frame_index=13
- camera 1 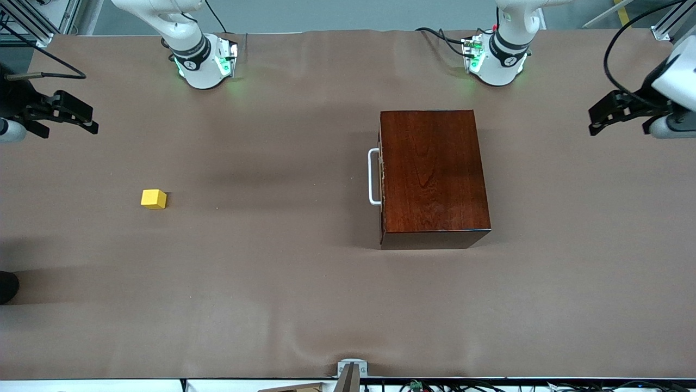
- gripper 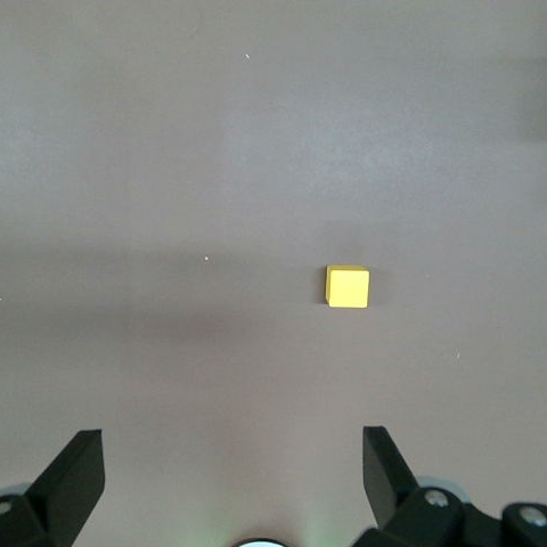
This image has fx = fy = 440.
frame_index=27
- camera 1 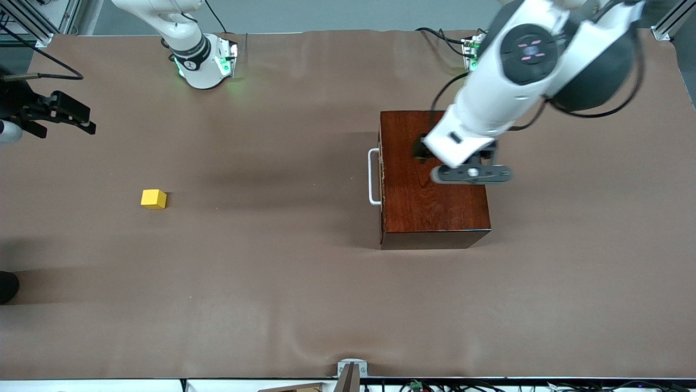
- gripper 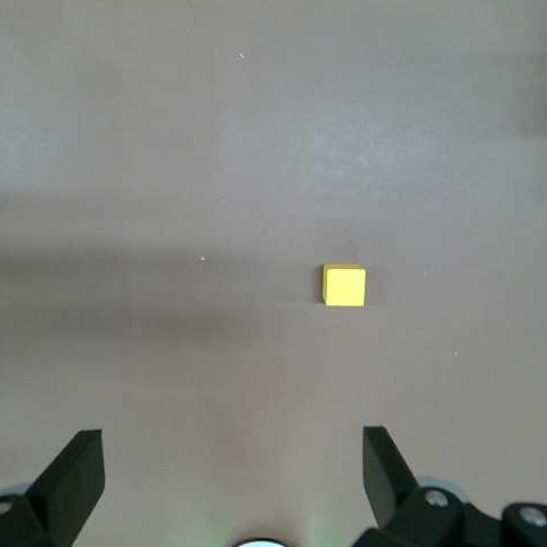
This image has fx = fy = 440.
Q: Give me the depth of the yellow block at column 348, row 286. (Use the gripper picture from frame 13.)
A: 57.5 cm
